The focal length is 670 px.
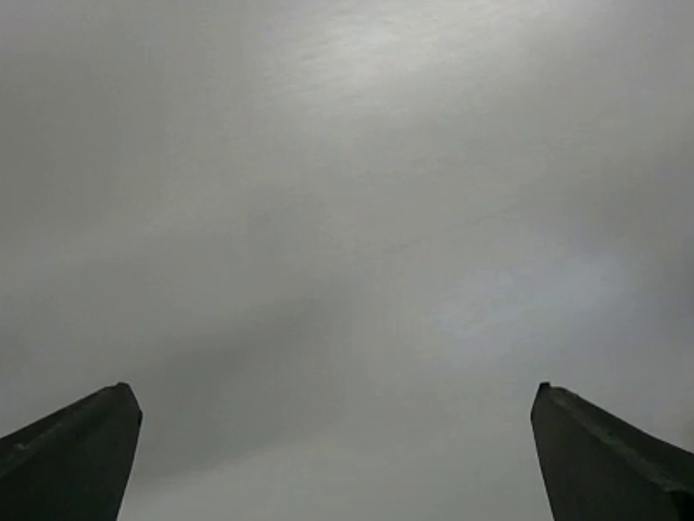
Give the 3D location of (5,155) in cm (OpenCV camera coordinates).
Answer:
(-11.1, -3.4, 22.1)

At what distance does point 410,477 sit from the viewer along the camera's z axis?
279 mm

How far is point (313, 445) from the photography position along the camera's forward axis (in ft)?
0.88

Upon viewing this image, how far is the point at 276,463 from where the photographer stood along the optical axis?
10.43 inches

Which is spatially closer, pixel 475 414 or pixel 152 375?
pixel 152 375

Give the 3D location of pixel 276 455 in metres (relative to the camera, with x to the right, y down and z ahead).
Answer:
(-0.028, 0.079, 0.264)

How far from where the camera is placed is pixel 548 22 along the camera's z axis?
9.73 inches

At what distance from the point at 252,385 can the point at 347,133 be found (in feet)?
0.33

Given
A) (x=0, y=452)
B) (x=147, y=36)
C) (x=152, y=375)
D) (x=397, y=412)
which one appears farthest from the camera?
(x=397, y=412)

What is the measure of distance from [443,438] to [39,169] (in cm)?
18.5

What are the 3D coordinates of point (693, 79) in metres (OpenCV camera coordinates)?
(0.136, -0.071, 0.264)

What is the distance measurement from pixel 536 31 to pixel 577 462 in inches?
6.98

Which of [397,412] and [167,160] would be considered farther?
[397,412]

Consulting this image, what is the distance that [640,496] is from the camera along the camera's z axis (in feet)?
0.30

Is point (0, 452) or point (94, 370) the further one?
point (94, 370)

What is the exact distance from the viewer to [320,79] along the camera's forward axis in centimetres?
23.6

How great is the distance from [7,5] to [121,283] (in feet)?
0.30

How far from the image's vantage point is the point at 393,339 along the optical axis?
0.864ft

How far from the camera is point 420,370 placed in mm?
269

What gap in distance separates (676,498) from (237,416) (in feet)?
0.65

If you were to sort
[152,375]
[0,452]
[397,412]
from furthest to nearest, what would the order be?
1. [397,412]
2. [152,375]
3. [0,452]

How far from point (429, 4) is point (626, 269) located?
13.5cm

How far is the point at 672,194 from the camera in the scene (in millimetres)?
274
